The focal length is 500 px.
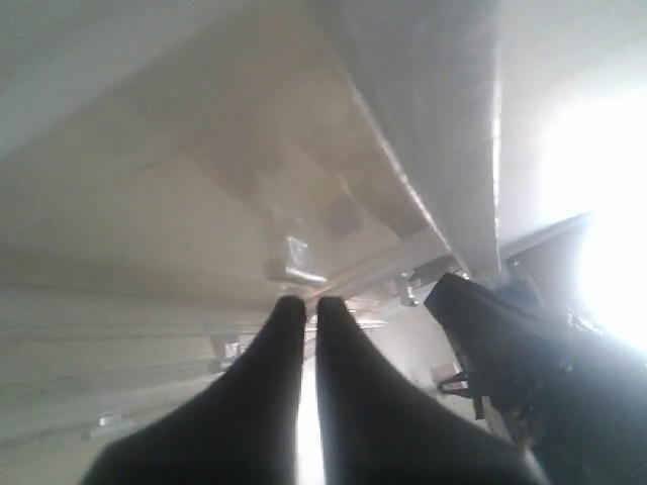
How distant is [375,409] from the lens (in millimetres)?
69

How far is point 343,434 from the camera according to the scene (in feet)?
0.201

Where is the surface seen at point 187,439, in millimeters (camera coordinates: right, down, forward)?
(-15, 25, 58)

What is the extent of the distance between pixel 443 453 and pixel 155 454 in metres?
0.031

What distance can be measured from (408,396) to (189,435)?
3.2 centimetres

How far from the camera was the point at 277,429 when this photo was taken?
64 millimetres

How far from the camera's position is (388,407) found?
0.070 metres

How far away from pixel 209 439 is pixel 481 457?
1.20 inches

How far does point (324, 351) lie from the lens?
9.3 centimetres

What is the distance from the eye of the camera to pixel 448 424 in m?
0.065

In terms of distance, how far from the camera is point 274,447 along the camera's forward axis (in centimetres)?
5.9

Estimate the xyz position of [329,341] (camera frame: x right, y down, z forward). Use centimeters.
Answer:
(0.1, 2.3, 9.4)

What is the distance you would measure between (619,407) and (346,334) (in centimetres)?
21.6

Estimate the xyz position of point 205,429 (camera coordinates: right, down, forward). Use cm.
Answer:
(-1.4, 2.5, 6.1)

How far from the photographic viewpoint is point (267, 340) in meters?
0.093

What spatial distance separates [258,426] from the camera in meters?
0.063
